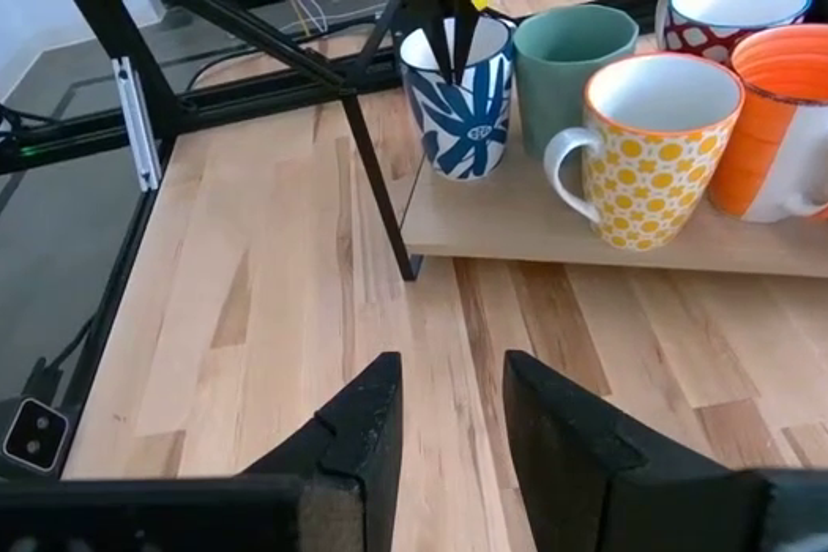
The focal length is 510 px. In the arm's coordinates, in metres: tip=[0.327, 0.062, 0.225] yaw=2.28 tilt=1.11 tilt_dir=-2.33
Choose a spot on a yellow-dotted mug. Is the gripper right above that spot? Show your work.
Yellow-dotted mug: pixel (663, 96)
Spot straight below the gripper: below the image
Offset right in the image ≈ 0.131 m
Offset up in the image ≈ 0.242 m
Image right, in the arm's axes = (cos(yaw), sin(yaw)) = (cos(2.28), sin(2.28)) = (-0.651, 0.759)
Image up, in the arm's axes = (-sin(yaw), cos(yaw)) = (-0.759, -0.651)
Move = offset right * image right + offset up * image up = 0.131 * (-0.651, 0.759) + 0.242 * (-0.759, -0.651) = (-0.269, -0.058) m
New position = tip + move = (0.327, 0.062) + (-0.269, -0.058) = (0.058, 0.004) m
Length of the move = sqrt((-0.269)^2 + (-0.058)^2) = 0.275 m
Lined up (within 0.02 m)? 0.275 >= 0.02, so no
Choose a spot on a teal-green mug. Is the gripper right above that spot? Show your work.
Teal-green mug: pixel (573, 38)
Spot straight below the gripper: below the image
Offset right in the image ≈ 0.100 m
Offset up in the image ≈ 0.359 m
Image right, in the arm's axes = (cos(yaw), sin(yaw)) = (cos(2.28), sin(2.28)) = (-0.651, 0.759)
Image up, in the arm's axes = (-sin(yaw), cos(yaw)) = (-0.759, -0.651)
Move = offset right * image right + offset up * image up = 0.100 * (-0.651, 0.759) + 0.359 * (-0.759, -0.651) = (-0.338, -0.158) m
New position = tip + move = (0.327, 0.062) + (-0.338, -0.158) = (-0.011, -0.096) m
Length of the move = sqrt((-0.338)^2 + (-0.158)^2) = 0.373 m
Lined up (within 0.02 m)? 0.373 >= 0.02, so no
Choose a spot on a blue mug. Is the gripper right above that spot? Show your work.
Blue mug: pixel (459, 111)
Spot straight below the gripper: below the image
Offset right in the image ≈ 0.004 m
Offset up in the image ≈ 0.286 m
Image right, in the arm's axes = (cos(yaw), sin(yaw)) = (cos(2.28), sin(2.28)) = (-0.651, 0.759)
Image up, in the arm's axes = (-sin(yaw), cos(yaw)) = (-0.759, -0.651)
Move = offset right * image right + offset up * image up = 0.004 * (-0.651, 0.759) + 0.286 * (-0.759, -0.651) = (-0.220, -0.183) m
New position = tip + move = (0.327, 0.062) + (-0.220, -0.183) = (0.107, -0.121) m
Length of the move = sqrt((-0.220)^2 + (-0.183)^2) = 0.286 m
Lined up (within 0.02 m)? 0.286 >= 0.02, so no
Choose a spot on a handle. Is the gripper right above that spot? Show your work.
Handle: pixel (573, 139)
Spot straight below the gripper: below the image
Offset right in the image ≈ 0.069 m
Offset up in the image ≈ 0.207 m
Image right, in the arm's axes = (cos(yaw), sin(yaw)) = (cos(2.28), sin(2.28)) = (-0.651, 0.759)
Image up, in the arm's axes = (-sin(yaw), cos(yaw)) = (-0.759, -0.651)
Move = offset right * image right + offset up * image up = 0.069 * (-0.651, 0.759) + 0.207 * (-0.759, -0.651) = (-0.202, -0.082) m
New position = tip + move = (0.327, 0.062) + (-0.202, -0.082) = (0.125, -0.020) m
Length of the move = sqrt((-0.202)^2 + (-0.082)^2) = 0.218 m
Lined up (within 0.02 m)? 0.218 >= 0.02, so no
